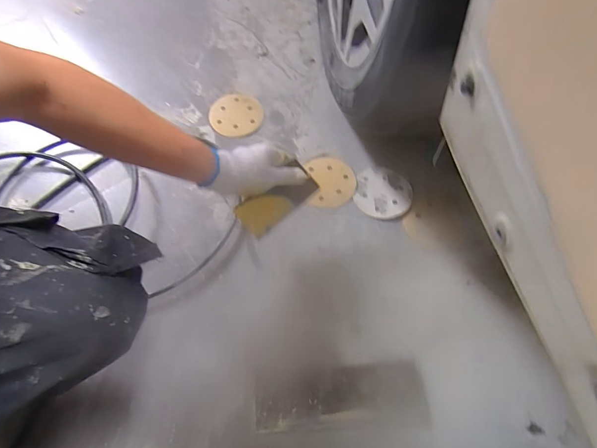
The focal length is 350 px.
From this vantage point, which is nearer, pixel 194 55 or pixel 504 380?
pixel 504 380

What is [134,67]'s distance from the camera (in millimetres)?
910

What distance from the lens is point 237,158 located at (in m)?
0.513

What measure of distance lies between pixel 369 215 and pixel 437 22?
34.9 centimetres

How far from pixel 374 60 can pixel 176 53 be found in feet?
1.872

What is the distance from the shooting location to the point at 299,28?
37.01 inches

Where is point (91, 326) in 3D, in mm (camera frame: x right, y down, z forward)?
(-209, 103, 342)

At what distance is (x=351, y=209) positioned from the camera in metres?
0.698

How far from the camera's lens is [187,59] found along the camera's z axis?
2.918 feet

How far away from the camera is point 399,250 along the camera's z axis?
0.666 metres

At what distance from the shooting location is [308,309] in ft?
2.020

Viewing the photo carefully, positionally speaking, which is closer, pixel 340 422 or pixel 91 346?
pixel 91 346

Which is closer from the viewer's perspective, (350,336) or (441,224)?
(350,336)

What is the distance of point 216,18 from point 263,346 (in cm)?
85.3

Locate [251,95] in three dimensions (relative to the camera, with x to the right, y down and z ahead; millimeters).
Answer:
(-108, -291, 836)

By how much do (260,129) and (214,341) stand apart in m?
0.456

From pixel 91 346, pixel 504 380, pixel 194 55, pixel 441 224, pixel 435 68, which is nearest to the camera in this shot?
pixel 91 346

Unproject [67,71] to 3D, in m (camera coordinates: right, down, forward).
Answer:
(-0.238, -0.155, 0.374)

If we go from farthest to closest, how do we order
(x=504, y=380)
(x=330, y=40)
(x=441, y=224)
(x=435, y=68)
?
(x=330, y=40) → (x=441, y=224) → (x=504, y=380) → (x=435, y=68)

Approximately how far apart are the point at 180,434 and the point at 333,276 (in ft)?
1.173

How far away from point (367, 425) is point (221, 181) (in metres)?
0.427

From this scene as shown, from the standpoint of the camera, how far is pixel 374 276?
644 mm

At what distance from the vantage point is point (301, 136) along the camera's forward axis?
2.588ft
